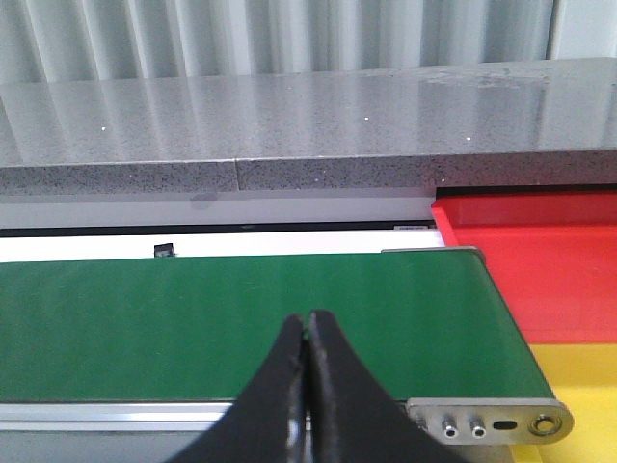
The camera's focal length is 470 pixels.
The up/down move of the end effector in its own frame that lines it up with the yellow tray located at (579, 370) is 0.140 m down.
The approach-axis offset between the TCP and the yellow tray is 0.173 m.
